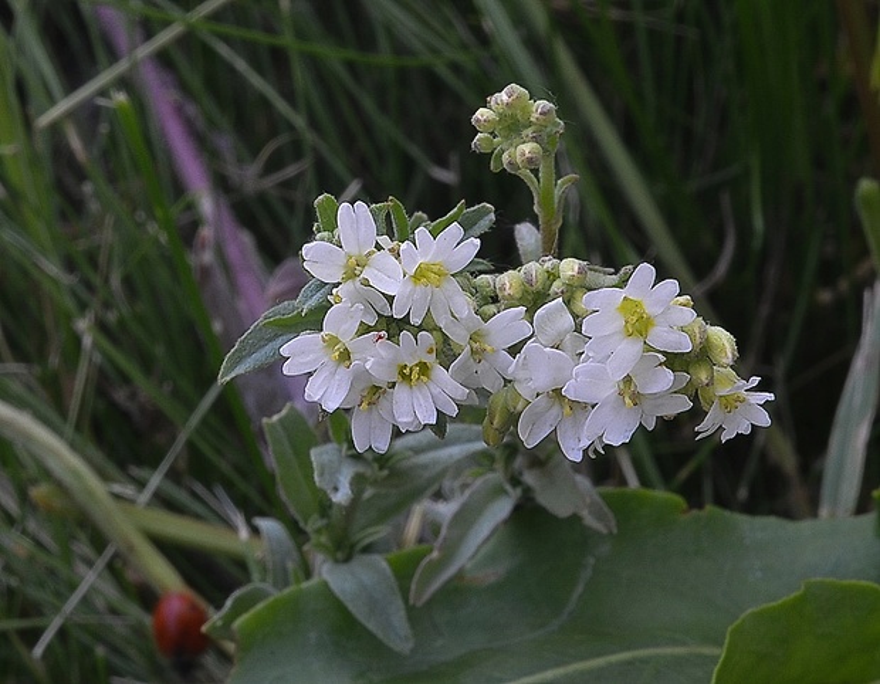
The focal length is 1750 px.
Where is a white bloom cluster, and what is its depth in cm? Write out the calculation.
Location: (507, 346)
Edge pixels: (294, 338), (771, 398)
Apparent size = sqrt((771 - 294)^2 + (398 - 338)^2) = 481 px
True size: about 3.9 cm
Distance = focal length * true size / apparent size = 1750 * 3.9 / 481 = 14.2 cm
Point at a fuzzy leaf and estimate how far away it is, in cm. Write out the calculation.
Location: (463, 534)
Edge pixels: (412, 602), (503, 480)
Apparent size = sqrt((503 - 412)^2 + (602 - 480)^2) = 152 px
True size: about 1.5 cm
Distance = focal length * true size / apparent size = 1750 * 1.5 / 152 = 17.3 cm
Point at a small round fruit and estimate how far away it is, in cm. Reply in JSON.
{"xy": [179, 626], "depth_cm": 19.7}
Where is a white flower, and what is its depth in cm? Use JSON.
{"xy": [626, 398], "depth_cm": 13.8}
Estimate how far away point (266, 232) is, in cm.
25.3
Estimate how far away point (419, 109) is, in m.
0.252
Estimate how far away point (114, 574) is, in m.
0.225
